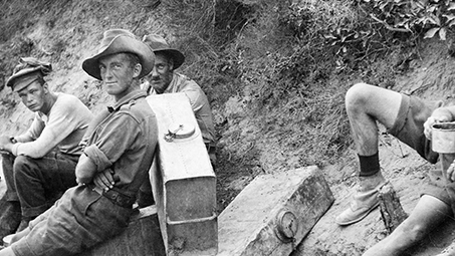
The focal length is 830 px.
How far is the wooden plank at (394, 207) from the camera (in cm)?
532.0
